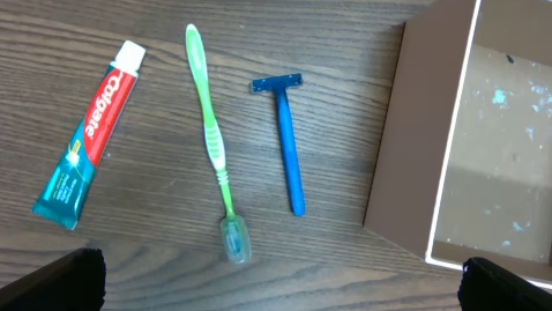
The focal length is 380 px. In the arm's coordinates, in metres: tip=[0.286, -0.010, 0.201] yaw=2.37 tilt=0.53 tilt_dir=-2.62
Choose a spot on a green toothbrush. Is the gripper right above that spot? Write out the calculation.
Green toothbrush: pixel (235, 230)
Going straight down, the gripper lands at: (237, 194)
Error right in the picture ≈ -0.002 m
Error up in the picture ≈ -0.025 m
Picture right, in the arm's axes = (cos(yaw), sin(yaw)) = (cos(2.37), sin(2.37)) = (-0.717, 0.697)
Picture up, in the arm's axes = (-sin(yaw), cos(yaw)) = (-0.697, -0.717)
Move = error right * picture right + error up * picture up = -0.002 * (-0.717, 0.697) + (-0.025) * (-0.697, -0.717) = (0.019, 0.017) m
Goal = tip + move = (0.286, -0.010) + (0.019, 0.017) = (0.305, 0.007) m
Length of the move = sqrt(0.019^2 + 0.017^2) = 0.025 m
Lined up (within 0.02 m)? 0.025 >= 0.02, so no
